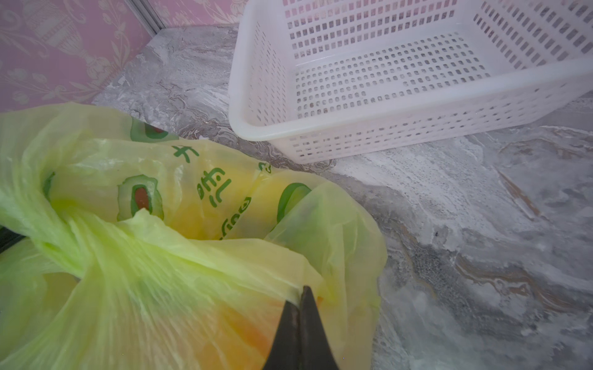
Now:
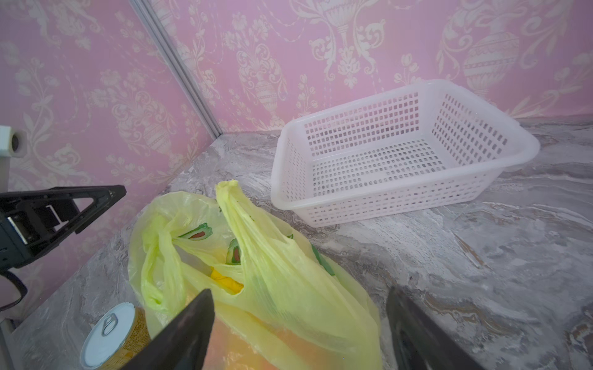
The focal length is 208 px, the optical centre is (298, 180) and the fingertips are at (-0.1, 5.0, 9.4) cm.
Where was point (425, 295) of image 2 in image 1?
[456, 257]
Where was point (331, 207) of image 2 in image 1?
[323, 137]
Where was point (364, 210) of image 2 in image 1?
[370, 140]
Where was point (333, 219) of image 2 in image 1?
[328, 152]
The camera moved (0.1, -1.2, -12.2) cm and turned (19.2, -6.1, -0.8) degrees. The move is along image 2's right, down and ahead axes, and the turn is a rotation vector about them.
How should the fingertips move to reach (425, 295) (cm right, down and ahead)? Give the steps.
In image 1: (456, 257)
Lens distortion: small
Without the rotation = (456, 257) rotated by (-19.2, 6.1, 0.8) degrees = (537, 371)
Shift in x = 537 - 425 = 112 px
Pixels from centre = 537 - 298 = 239 px
Depth = (focal length * move right - pixels from centre * move ahead) / shift = (208 * 0.1 - 239 * (-12.2)) / 112 = (20.8 - (-2915.8)) / 112 = 2936.6 / 112 = 26.2 cm
Right of the camera: about 16.0 cm
Down from the camera: about 13.6 cm
Offset = (right, down, depth) - fingertips = (16.0, 13.6, 26.2) - (-0.1, 5.0, 9.4) = (16.1, 8.6, 16.8) cm
Between the fingers? no
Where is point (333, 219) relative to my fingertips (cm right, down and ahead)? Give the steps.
In image 1: (328, 152)
Lens distortion: small
Without the rotation = (328, 152) rotated by (-19.2, 6.1, 0.8) degrees = (352, 223)
Shift in x = 352 - 333 = 19 px
Pixels from centre = 352 - 298 = 54 px
Depth = (focal length * move right - pixels from centre * move ahead) / shift = (208 * 0.1 - 54 * (-12.2)) / 19 = (20.8 - (-658.8)) / 19 = 679.6 / 19 = 35.8 cm
Right of the camera: about 6.1 cm
Down from the camera: about 6.3 cm
Offset = (right, down, depth) - fingertips = (6.1, 6.3, 35.8) - (-0.1, 5.0, 9.4) = (6.2, 1.3, 26.4) cm
Between the fingers? no
